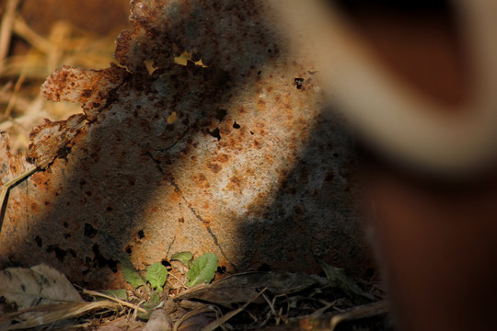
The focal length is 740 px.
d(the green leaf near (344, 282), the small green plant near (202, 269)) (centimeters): 7
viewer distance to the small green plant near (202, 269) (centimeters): 35
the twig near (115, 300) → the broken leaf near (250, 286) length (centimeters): 6
